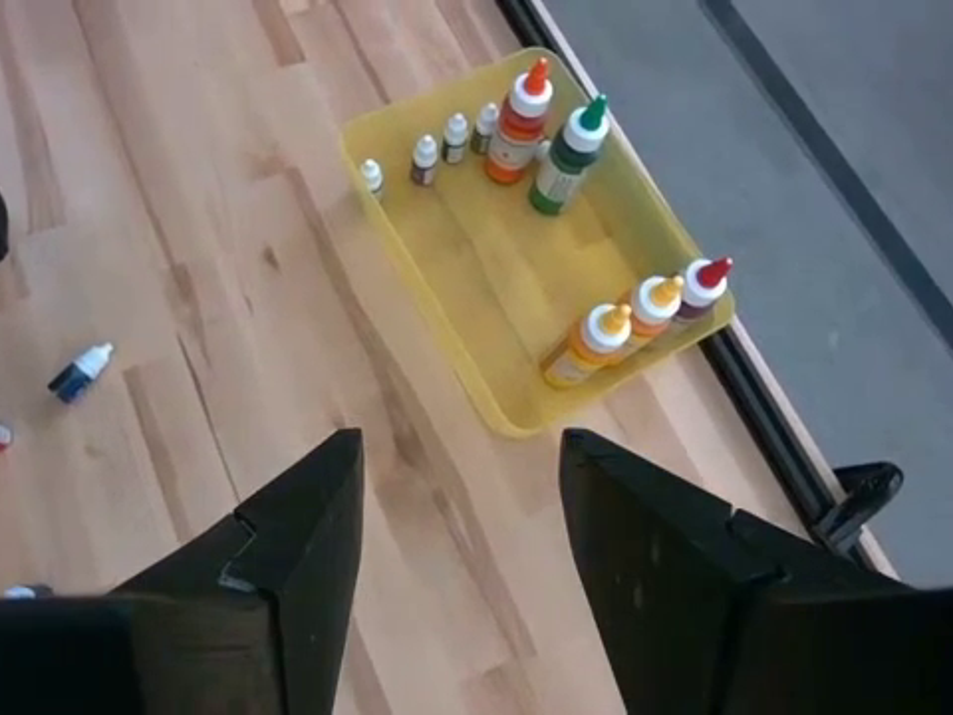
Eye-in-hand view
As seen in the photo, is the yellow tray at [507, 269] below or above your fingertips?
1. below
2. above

2

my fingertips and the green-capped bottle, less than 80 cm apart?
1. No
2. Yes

2

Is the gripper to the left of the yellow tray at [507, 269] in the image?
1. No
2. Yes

2

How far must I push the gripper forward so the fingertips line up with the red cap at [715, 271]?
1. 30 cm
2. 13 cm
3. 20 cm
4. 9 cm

1

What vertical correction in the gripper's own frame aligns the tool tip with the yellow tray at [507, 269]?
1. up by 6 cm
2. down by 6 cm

2

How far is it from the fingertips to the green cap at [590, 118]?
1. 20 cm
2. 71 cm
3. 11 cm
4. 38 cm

4

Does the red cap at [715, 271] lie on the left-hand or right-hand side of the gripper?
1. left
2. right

2

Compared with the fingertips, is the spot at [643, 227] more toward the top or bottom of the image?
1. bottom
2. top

2

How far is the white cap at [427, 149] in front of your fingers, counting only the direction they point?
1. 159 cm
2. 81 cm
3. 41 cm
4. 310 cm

3

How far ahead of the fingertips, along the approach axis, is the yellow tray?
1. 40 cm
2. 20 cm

1

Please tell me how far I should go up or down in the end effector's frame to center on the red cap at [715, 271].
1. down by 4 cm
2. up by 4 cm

1

